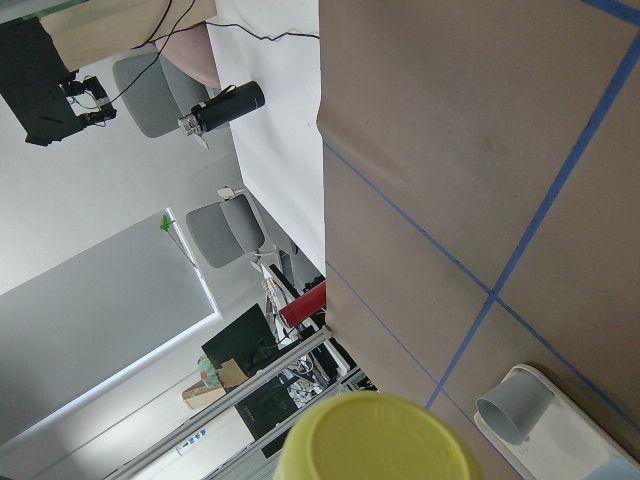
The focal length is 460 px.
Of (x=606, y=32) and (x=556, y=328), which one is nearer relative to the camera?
(x=606, y=32)

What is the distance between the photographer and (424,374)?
40.04 inches

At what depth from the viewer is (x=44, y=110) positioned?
3.652 feet

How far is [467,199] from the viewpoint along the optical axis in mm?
590

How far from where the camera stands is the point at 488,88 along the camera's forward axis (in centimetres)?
47.2

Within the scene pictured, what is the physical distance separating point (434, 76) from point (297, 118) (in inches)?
25.36

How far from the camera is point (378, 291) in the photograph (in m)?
0.993

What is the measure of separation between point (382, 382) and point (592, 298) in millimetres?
881

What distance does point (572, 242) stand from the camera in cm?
48.5

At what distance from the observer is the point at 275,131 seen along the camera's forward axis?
4.232 ft

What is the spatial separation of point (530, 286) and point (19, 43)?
1118 millimetres

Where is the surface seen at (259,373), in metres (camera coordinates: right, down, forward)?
(-0.186, 0.407, 1.392)

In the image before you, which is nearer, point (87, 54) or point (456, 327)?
point (456, 327)

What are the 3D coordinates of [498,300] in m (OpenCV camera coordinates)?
(0.247, 0.087, 0.645)

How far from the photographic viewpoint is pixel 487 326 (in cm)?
70.5

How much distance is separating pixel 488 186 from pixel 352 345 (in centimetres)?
90.8

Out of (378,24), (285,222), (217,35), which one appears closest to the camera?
(378,24)

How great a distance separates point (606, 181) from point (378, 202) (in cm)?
40.5

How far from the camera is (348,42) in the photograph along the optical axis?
627 millimetres

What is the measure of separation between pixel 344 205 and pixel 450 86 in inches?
16.49

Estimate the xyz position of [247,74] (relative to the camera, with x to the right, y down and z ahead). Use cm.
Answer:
(-20.0, -44.5, 125.6)

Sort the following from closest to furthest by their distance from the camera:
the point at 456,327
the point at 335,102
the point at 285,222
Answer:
the point at 335,102 < the point at 456,327 < the point at 285,222

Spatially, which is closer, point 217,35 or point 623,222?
point 623,222
